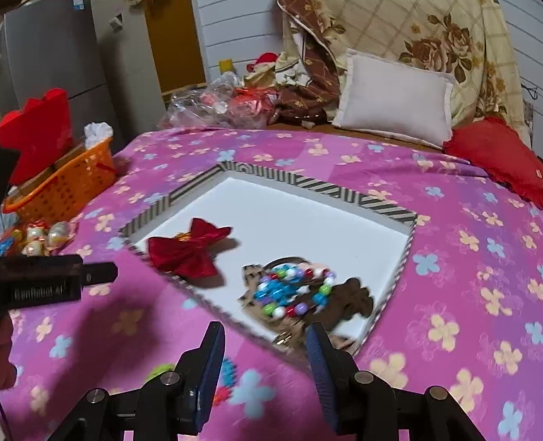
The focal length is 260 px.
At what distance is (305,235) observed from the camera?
0.317 metres

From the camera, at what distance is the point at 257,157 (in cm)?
54.6

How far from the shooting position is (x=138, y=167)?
608mm

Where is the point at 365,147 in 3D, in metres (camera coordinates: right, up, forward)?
(0.212, 0.171, 0.539)

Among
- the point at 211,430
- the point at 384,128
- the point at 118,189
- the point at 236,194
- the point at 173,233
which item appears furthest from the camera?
the point at 384,128

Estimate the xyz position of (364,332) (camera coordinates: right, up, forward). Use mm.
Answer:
(80, -92, 191)

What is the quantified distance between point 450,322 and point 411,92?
80.6cm

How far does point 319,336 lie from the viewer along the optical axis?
9.6 centimetres

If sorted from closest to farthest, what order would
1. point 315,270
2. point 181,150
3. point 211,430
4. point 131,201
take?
point 211,430, point 315,270, point 131,201, point 181,150

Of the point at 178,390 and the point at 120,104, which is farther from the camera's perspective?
the point at 120,104

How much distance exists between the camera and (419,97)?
693 millimetres

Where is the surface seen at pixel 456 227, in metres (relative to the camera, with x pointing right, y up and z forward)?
(0.280, 0.003, 0.314)

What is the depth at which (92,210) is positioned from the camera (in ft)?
1.530

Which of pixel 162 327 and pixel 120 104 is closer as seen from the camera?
pixel 162 327

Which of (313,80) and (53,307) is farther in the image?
(313,80)

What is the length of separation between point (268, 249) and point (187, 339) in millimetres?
140

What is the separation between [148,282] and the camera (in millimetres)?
279

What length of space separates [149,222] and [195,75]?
3.776 feet

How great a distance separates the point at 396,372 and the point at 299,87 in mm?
883

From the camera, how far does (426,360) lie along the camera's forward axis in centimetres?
17.1

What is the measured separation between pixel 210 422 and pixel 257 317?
102 millimetres

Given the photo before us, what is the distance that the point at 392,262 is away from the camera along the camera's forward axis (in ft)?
0.881

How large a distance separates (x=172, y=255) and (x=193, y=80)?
1.276 metres
